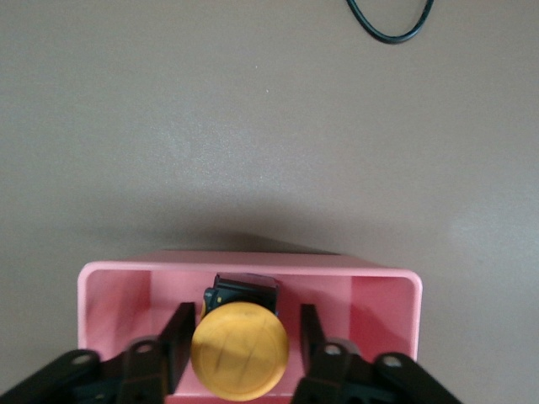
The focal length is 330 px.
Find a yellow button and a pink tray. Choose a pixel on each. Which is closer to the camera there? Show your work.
Yellow button: pixel (240, 341), depth ≈ 12.5 cm
Pink tray: pixel (367, 302), depth ≈ 18.6 cm
Compare the depths: 12.5 < 18.6
Closer: yellow button
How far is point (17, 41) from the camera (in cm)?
19.0
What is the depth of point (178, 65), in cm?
19.7
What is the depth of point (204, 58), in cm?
19.8
